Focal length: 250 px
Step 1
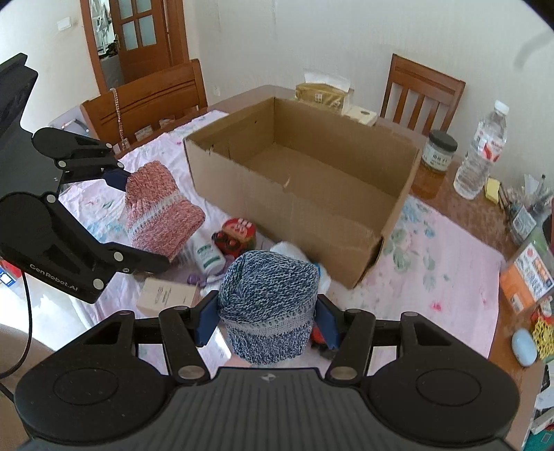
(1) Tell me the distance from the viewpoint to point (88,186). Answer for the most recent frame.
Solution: about 439 millimetres
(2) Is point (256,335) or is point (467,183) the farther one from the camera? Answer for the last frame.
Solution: point (467,183)
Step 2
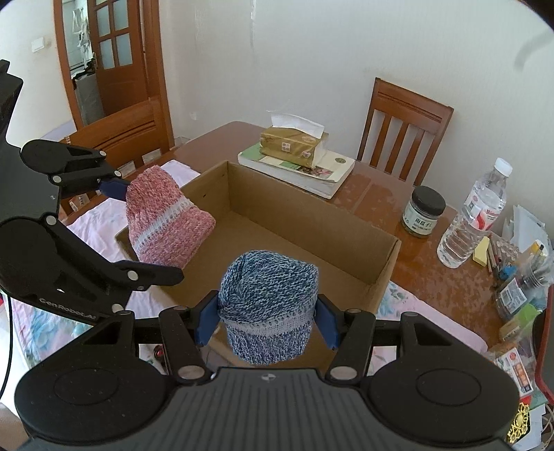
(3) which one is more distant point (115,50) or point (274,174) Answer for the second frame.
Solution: point (115,50)
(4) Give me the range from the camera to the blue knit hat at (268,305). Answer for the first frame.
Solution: about 117 millimetres
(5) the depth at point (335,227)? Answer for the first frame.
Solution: about 243 millimetres
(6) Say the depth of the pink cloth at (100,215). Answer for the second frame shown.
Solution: about 449 millimetres
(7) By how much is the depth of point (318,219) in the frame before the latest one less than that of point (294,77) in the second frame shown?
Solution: 952 millimetres
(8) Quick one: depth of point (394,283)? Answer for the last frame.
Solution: about 369 millimetres
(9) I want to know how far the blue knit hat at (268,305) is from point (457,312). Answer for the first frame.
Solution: about 302 millimetres
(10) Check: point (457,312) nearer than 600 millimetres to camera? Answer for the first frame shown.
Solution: yes
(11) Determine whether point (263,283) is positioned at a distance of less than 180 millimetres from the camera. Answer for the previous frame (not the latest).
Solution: yes
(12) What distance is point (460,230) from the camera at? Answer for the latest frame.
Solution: about 351 millimetres
